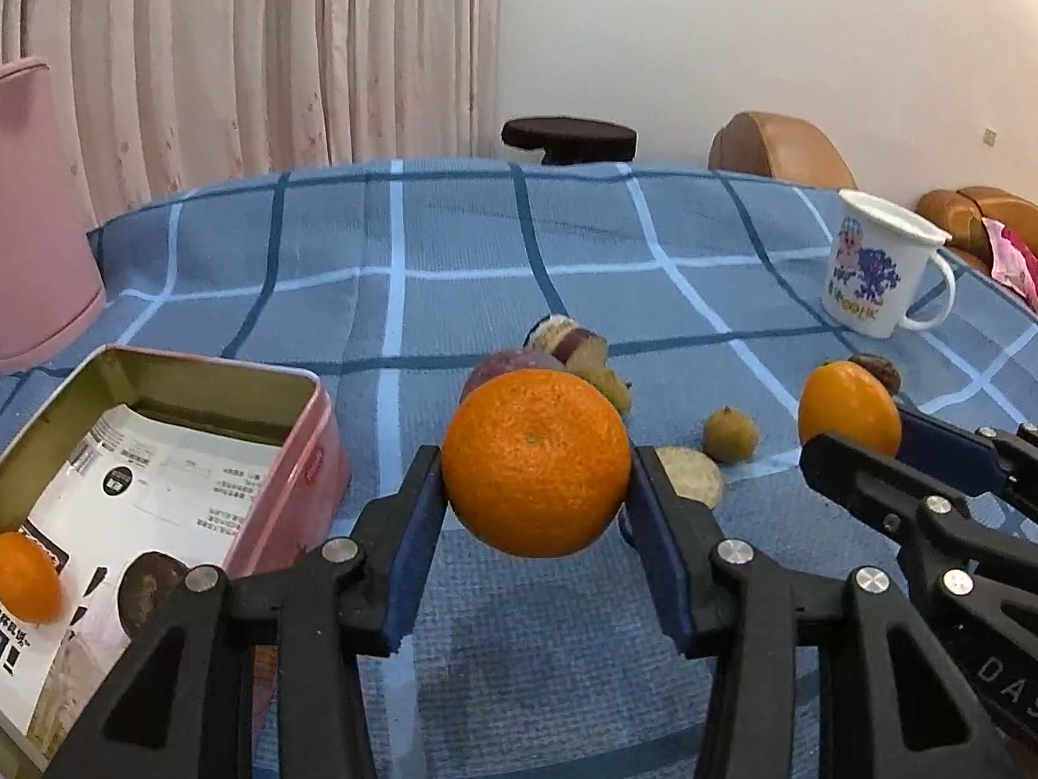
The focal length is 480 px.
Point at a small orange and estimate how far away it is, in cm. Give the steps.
Pixel: (534, 450)
Opposite edges: (441, 463), (630, 463)
Apparent size = 630 - 441 = 189 px
Physical size: about 4.3 cm
Distance from the camera = focal length * physical size / apparent size = 480 * 4.3 / 189 = 10.9 cm
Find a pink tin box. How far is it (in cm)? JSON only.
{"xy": [243, 401], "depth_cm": 18.5}
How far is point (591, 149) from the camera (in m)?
1.980
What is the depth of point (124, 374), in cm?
18.5
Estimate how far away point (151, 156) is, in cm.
77.9
